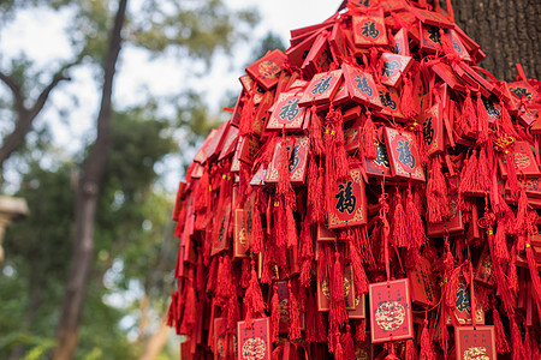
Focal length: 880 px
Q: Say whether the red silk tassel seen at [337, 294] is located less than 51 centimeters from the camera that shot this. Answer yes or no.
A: no
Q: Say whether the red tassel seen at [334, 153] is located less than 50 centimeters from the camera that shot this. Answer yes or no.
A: no
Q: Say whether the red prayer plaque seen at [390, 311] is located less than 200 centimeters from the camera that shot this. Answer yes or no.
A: yes
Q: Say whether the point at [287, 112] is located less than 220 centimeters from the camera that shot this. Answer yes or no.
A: yes
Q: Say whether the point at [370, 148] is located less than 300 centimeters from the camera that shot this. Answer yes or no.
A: yes
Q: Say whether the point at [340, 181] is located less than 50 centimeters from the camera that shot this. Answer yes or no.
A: no
